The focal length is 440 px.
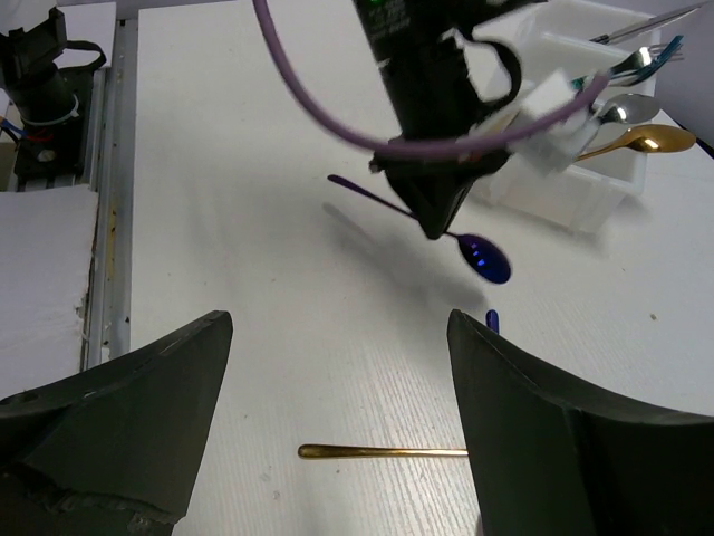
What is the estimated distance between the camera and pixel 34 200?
18.41 inches

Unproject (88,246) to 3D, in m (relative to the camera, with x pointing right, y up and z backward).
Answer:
(-0.270, 0.029, -0.436)

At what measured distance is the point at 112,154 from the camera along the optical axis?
0.522 meters

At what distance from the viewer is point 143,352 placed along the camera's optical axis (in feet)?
0.339

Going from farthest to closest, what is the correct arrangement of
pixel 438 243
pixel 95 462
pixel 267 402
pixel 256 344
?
1. pixel 438 243
2. pixel 256 344
3. pixel 267 402
4. pixel 95 462

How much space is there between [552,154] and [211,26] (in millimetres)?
637

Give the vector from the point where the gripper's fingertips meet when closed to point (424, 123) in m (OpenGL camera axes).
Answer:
(0.053, 0.121, -0.151)

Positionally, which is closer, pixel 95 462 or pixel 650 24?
pixel 95 462

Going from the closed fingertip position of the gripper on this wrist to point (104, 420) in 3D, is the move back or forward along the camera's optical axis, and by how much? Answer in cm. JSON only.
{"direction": "back", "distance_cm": 7.4}

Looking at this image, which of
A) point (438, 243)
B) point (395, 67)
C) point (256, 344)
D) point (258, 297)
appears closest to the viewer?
point (395, 67)

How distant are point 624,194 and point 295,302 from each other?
32.8cm

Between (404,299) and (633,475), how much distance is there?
364mm

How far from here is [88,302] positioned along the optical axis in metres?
0.406

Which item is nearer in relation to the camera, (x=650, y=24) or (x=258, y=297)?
(x=258, y=297)

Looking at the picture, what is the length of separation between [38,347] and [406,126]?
358 millimetres

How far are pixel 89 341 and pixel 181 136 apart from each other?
0.912 feet

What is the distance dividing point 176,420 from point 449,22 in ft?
0.893

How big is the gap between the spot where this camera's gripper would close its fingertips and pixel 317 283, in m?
0.278

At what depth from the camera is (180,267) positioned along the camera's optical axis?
1.414 feet

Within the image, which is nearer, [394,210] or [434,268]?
[434,268]

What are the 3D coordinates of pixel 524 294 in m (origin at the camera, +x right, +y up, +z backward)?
(0.163, -0.019, -0.425)

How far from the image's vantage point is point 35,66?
46.7 cm

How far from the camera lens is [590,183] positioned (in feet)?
1.358

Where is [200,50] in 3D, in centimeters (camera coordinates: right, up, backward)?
(-23.6, 33.5, -64.9)

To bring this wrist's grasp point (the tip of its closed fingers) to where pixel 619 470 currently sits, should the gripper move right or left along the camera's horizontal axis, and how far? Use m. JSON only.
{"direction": "right", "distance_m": 0.040}

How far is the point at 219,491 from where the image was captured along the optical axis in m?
0.321

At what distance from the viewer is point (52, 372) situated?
36.1 centimetres
